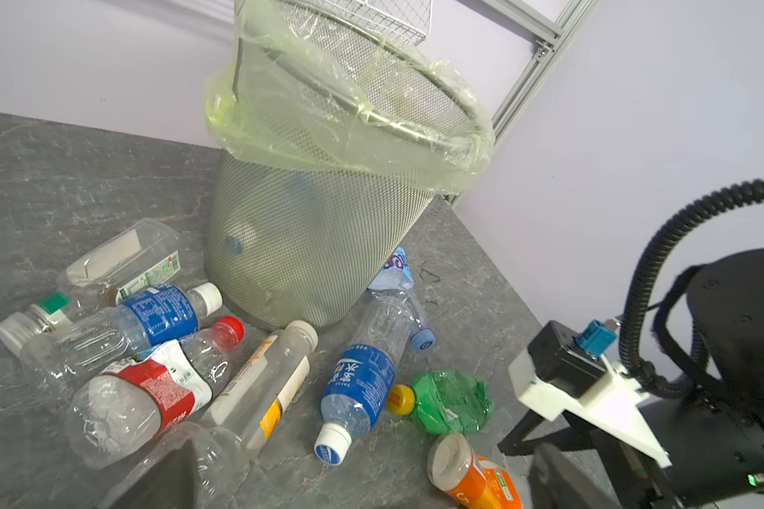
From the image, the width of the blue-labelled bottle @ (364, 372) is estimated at 6cm.
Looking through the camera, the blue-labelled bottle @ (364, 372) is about 39cm away.
